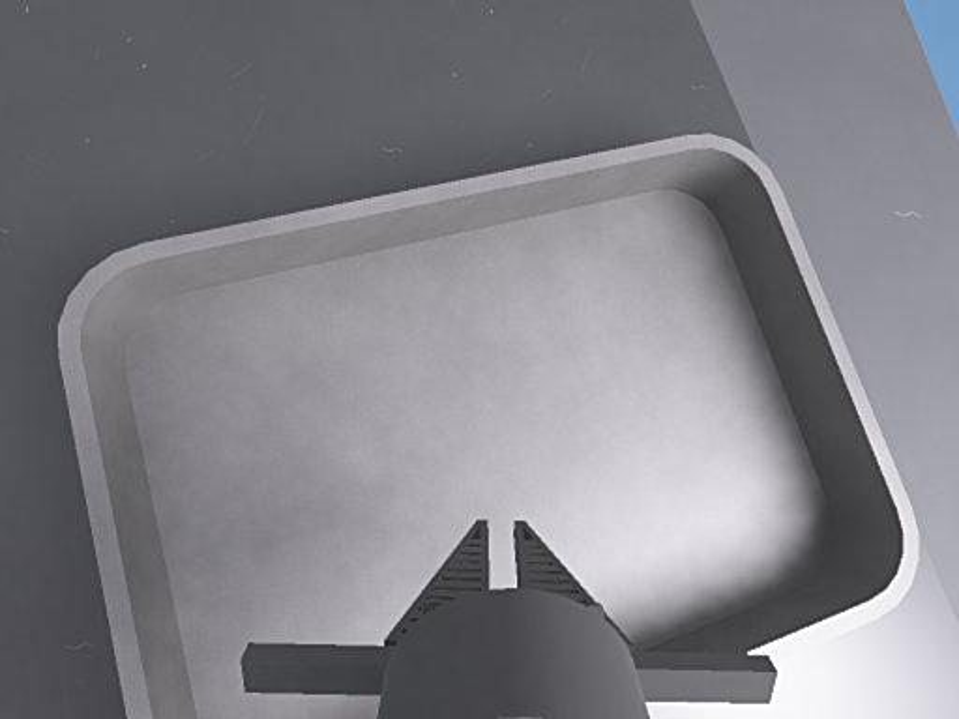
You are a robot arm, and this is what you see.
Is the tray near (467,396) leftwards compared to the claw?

Yes.

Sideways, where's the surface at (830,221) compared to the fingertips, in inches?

7.0 in right.

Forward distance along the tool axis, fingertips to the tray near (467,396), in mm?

~77 mm.

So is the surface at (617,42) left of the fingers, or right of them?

Right.

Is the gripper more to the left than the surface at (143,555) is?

No.

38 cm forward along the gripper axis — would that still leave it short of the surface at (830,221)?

No.

